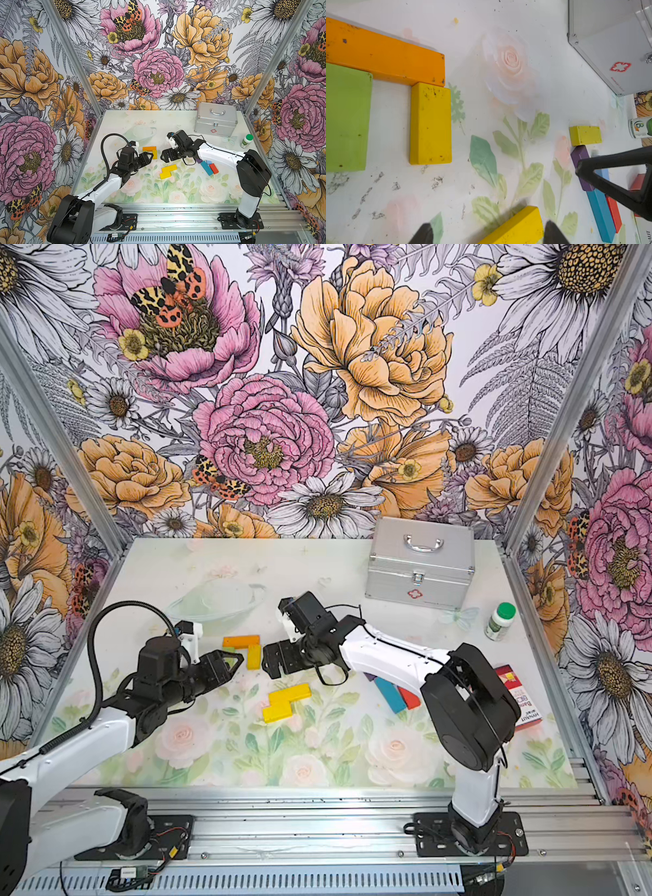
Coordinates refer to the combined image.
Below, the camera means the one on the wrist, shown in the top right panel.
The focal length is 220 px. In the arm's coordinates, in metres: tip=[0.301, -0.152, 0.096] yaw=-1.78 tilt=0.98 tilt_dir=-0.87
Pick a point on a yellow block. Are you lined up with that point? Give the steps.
Yellow block: at (430, 123)
Where the gripper would land if lowered straight down: (402, 210)
Offset right in the image ≈ 0.011 m
Offset up in the image ≈ 0.060 m
Image right, in the arm's axes = (cos(yaw), sin(yaw)) = (cos(-1.78), sin(-1.78)) = (-0.208, -0.978)
Image up, in the arm's axes = (-sin(yaw), cos(yaw)) = (0.978, -0.208)
Move = offset right × image right + offset up × image up = 0.011 × (-0.208, -0.978) + 0.060 × (0.978, -0.208) = (0.056, -0.023) m
New position = tip + move = (0.301, -0.152) + (0.056, -0.023) = (0.357, -0.175) m
Length of the move = √(0.056² + (-0.023)²) = 0.061 m
Lined up (within 0.02 m)? 0.061 ≥ 0.02, so no
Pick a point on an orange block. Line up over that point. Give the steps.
Orange block: at (382, 56)
Where the gripper would land if lowered straight down: (402, 210)
Offset right in the image ≈ -0.028 m
Offset up in the image ≈ 0.100 m
Image right, in the arm's axes = (cos(yaw), sin(yaw)) = (cos(-1.78), sin(-1.78)) = (-0.208, -0.978)
Image up, in the arm's axes = (-sin(yaw), cos(yaw)) = (0.978, -0.208)
Move = offset right × image right + offset up × image up = -0.028 × (-0.208, -0.978) + 0.100 × (0.978, -0.208) = (0.104, 0.007) m
New position = tip + move = (0.301, -0.152) + (0.104, 0.007) = (0.405, -0.145) m
Length of the move = √(0.104² + 0.007²) = 0.104 m
Lined up before moving (within 0.02 m)? 0.104 ≥ 0.02, so no
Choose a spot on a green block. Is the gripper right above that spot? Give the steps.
Green block: at (337, 118)
Where the gripper would land if lowered straight down: (402, 210)
Offset right in the image ≈ -0.049 m
Offset up in the image ≈ 0.055 m
Image right, in the arm's axes = (cos(yaw), sin(yaw)) = (cos(-1.78), sin(-1.78)) = (-0.208, -0.978)
Image up, in the arm's axes = (-sin(yaw), cos(yaw)) = (0.978, -0.208)
Move = offset right × image right + offset up × image up = -0.049 × (-0.208, -0.978) + 0.055 × (0.978, -0.208) = (0.064, 0.036) m
New position = tip + move = (0.301, -0.152) + (0.064, 0.036) = (0.365, -0.116) m
Length of the move = √(0.064² + 0.036²) = 0.073 m
Lined up (within 0.02 m)? 0.073 ≥ 0.02, so no
